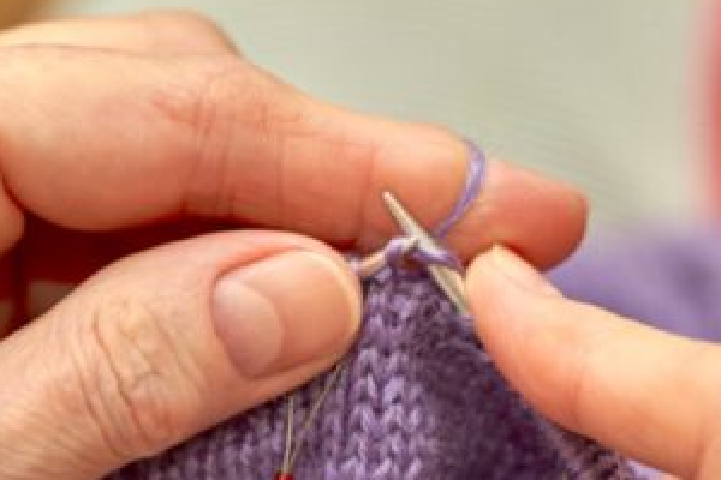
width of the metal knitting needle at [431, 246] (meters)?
0.003 m
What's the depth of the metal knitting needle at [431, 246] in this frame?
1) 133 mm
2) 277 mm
2
